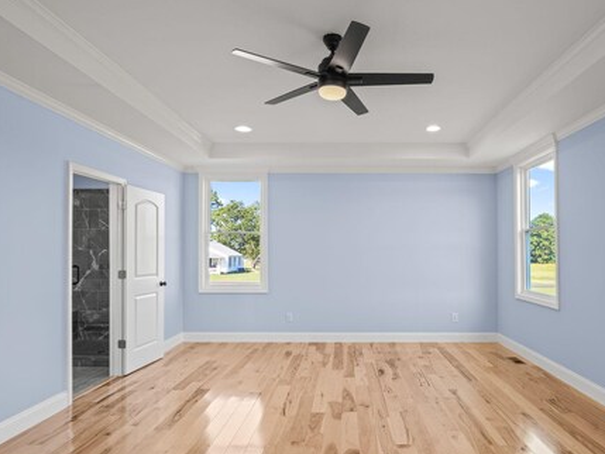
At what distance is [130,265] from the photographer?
14.4ft

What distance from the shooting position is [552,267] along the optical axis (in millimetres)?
4027

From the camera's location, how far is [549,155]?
13.2 feet

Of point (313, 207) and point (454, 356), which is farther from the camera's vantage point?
point (313, 207)

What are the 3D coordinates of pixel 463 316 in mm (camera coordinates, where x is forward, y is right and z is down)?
(5161, 2302, 1281)

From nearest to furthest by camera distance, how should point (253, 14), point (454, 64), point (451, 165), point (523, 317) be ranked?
1. point (253, 14)
2. point (454, 64)
3. point (523, 317)
4. point (451, 165)

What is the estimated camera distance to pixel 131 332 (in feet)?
14.2

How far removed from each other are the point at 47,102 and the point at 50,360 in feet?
6.70

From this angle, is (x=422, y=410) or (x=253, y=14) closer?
(x=253, y=14)

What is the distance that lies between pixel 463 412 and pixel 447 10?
9.29ft

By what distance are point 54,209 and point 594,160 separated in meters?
4.62

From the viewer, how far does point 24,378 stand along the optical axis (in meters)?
3.01

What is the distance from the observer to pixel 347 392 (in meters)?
3.37

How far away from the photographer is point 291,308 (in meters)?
5.46

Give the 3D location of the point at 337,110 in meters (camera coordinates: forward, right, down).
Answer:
(3.83, 0.37, -1.13)

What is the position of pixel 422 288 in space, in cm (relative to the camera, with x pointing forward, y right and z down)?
(526, 172, 88)

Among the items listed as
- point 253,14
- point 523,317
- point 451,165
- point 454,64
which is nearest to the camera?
point 253,14

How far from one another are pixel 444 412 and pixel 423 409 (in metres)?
0.17

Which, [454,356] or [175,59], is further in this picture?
[454,356]

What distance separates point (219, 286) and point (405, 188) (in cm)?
304

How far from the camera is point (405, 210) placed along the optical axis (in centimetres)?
537

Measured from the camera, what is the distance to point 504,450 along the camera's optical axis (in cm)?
223

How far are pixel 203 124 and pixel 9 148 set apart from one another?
1.83m
